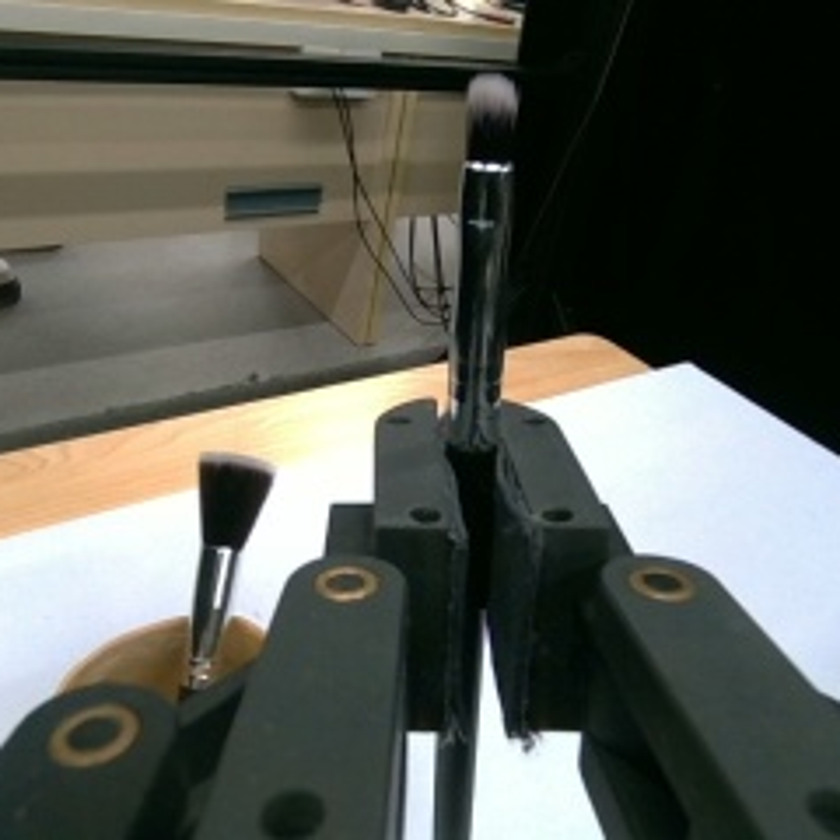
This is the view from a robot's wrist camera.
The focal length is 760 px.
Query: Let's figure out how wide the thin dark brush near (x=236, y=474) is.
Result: ~2.0 cm.
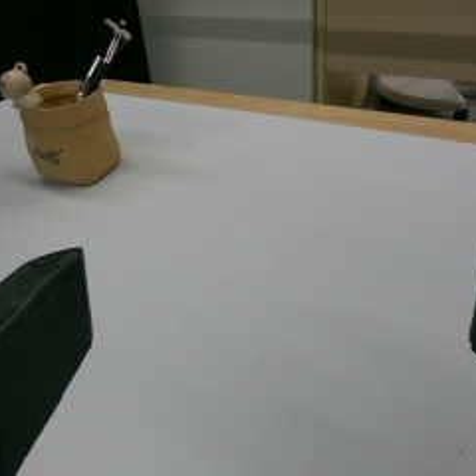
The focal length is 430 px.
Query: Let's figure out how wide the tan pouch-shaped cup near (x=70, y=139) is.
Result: ~7.9 cm.
